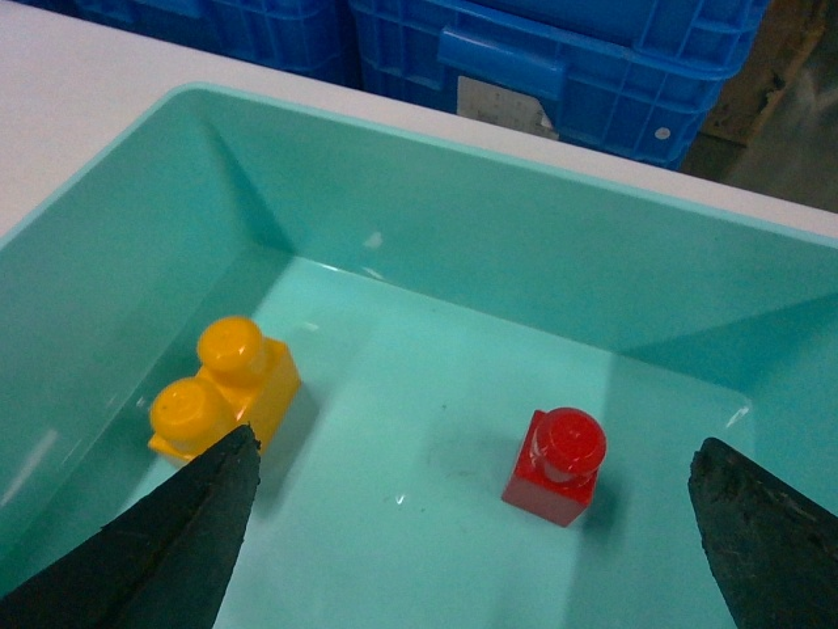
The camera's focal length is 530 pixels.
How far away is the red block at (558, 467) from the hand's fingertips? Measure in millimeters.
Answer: About 102 mm.
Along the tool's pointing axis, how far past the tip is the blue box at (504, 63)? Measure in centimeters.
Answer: About 37.3 cm.
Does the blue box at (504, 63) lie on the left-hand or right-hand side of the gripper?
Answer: Right.
